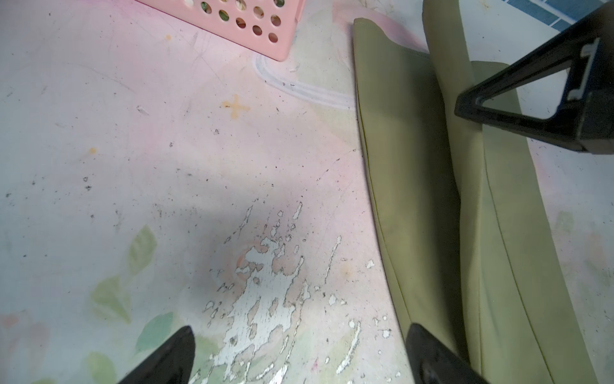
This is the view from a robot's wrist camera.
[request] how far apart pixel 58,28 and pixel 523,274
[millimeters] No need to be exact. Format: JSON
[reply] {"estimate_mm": 480}
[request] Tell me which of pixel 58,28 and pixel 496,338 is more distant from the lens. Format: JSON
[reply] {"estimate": "pixel 496,338"}
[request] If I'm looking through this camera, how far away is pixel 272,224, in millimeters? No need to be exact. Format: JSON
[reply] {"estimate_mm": 183}
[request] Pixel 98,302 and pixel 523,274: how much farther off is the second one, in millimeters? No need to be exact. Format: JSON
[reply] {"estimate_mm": 98}
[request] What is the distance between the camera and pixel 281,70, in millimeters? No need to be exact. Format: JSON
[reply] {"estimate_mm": 216}
